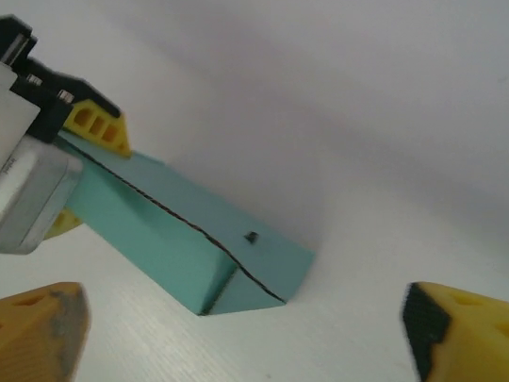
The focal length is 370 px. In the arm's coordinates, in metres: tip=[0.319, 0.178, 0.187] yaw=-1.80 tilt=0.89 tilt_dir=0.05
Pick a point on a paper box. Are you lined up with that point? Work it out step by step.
Paper box: pixel (192, 231)
Where the gripper would land if lowered vertically: (330, 310)
Offset right in the image ≈ -0.037 m
Offset up in the image ≈ 0.030 m
Image right, in the arm's axes = (cos(yaw), sin(yaw)) = (cos(-1.80), sin(-1.80)) = (-0.227, -0.974)
Image up, in the arm's axes = (-sin(yaw), cos(yaw)) = (0.974, -0.227)
Move = offset right × image right + offset up × image up = -0.037 × (-0.227, -0.974) + 0.030 × (0.974, -0.227) = (0.038, 0.029) m
Target = tip + move = (0.319, 0.178) + (0.038, 0.029) = (0.357, 0.207) m
Distance to move = √(0.038² + 0.029²) = 0.048 m
Lined up (within 0.02 m)? 0.048 ≥ 0.02, so no
